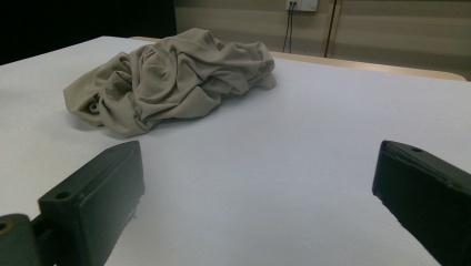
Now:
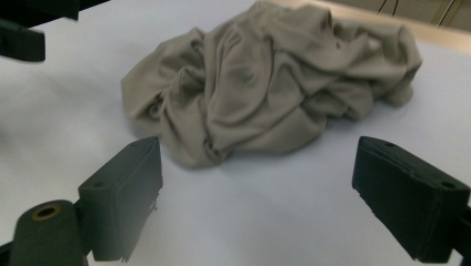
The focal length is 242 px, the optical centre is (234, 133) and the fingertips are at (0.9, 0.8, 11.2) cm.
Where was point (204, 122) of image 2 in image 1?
[134, 105]
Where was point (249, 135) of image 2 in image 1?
[167, 107]
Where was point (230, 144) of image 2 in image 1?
[153, 113]
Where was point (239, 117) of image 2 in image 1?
[158, 96]
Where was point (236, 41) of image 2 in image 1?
[151, 53]
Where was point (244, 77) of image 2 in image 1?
[160, 74]
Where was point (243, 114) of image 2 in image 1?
[161, 95]
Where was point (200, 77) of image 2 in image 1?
[128, 77]
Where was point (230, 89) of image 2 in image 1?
[150, 79]
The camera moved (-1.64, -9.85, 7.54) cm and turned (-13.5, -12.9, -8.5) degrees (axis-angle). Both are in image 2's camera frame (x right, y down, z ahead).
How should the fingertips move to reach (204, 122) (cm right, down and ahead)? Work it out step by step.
In image 1: (134, 105)
Lens distortion: small
Corrected for the turn = (134, 105) rotated by (13.5, 12.9, 8.5) degrees = (199, 37)
Shift in y = 37 - 122 = -85 px
Pixels from centre = 37 - 133 = -96 px
Depth = (focal length × move down - pixels from centre × move ahead) / shift = (242 × (-9.85) - (-96) × 7.54) / (-85) = (-2383.7 - (-723.84)) / (-85) = -1659.86 / (-85) = 19.5 cm
Right of the camera = (x - centre x) × depth / focal length = (204 - 234) × 19.5 / 242 = -2.4 cm
Down from the camera = (y - centre y) × depth / focal length = (122 - 133) × 19.5 / 242 = -0.9 cm
Offset = (right, down, depth) - fingertips = (-2.4, -0.9, 19.5) - (0.9, 0.8, 11.2) = (-3.3, -1.7, 8.3) cm
If I closed now, would that point be between the fingertips? no
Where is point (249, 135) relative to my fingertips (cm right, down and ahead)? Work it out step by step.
In image 1: (167, 107)
Lens distortion: small
Corrected for the turn = (167, 107) rotated by (13.5, 12.9, 8.5) degrees = (230, 43)
Shift in y = 43 - 135 = -92 px
Pixels from centre = 43 - 133 = -90 px
Depth = (focal length × move down - pixels from centre × move ahead) / shift = (242 × (-9.85) - (-90) × 7.54) / (-92) = (-2383.7 - (-678.6)) / (-92) = -1705.1 / (-92) = 18.5 cm
Right of the camera = (x - centre x) × depth / focal length = (249 - 234) × 18.5 / 242 = 1.1 cm
Down from the camera = (y - centre y) × depth / focal length = (135 - 133) × 18.5 / 242 = 0.2 cm
Offset = (right, down, depth) - fingertips = (1.1, 0.2, 18.5) - (0.9, 0.8, 11.2) = (0.2, -0.6, 7.3) cm
If I closed now, would that point be between the fingertips? no
